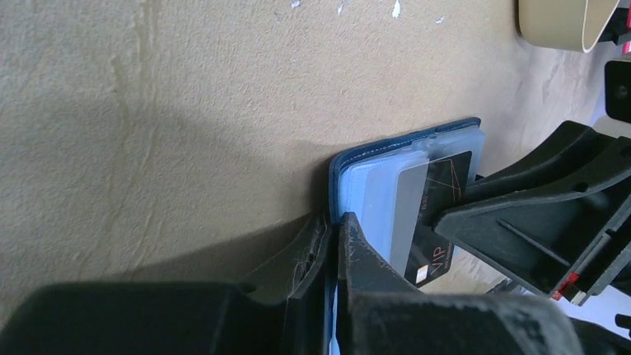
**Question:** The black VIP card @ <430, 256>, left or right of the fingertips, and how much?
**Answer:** right by 5.3 cm

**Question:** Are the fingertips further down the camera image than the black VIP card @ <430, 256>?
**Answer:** no

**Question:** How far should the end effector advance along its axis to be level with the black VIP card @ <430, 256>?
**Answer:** 1.8 cm

